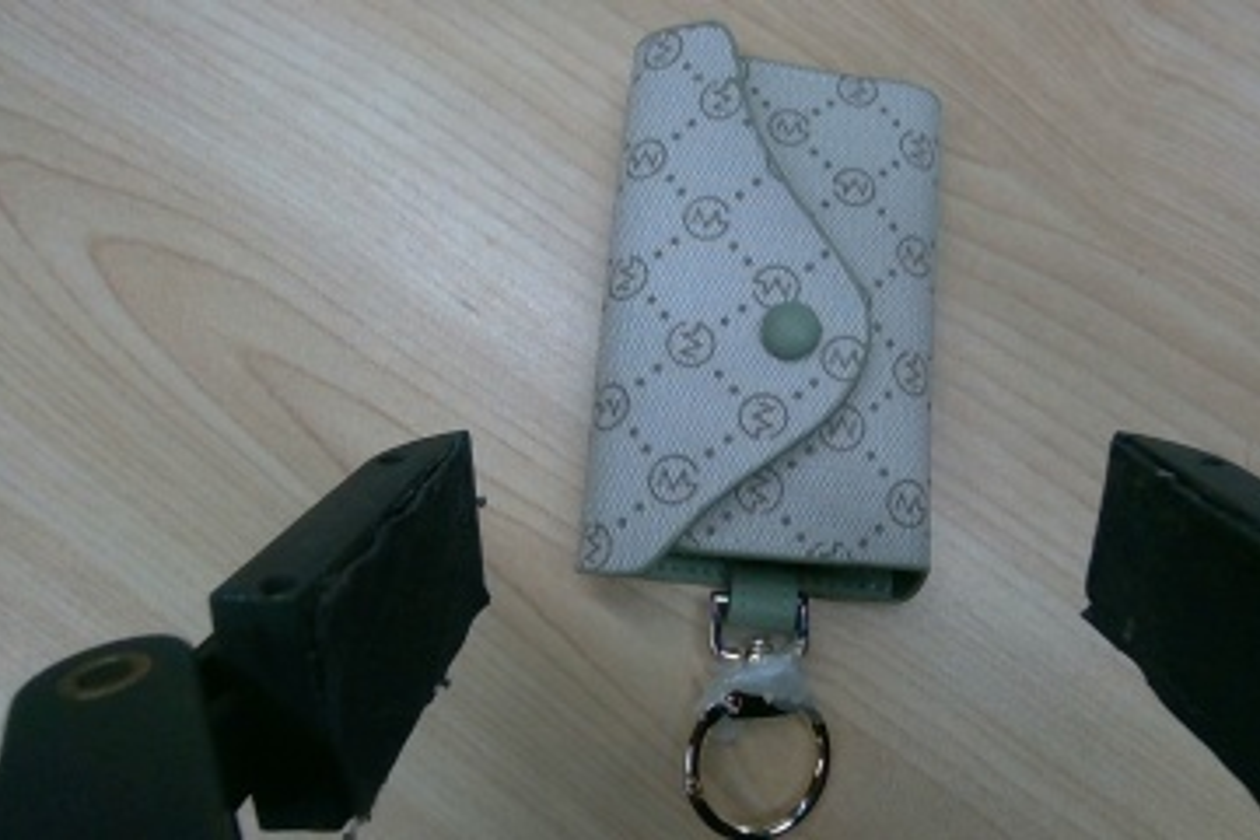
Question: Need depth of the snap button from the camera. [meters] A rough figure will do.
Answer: 0.13

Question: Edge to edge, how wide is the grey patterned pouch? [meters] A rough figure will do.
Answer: 0.06

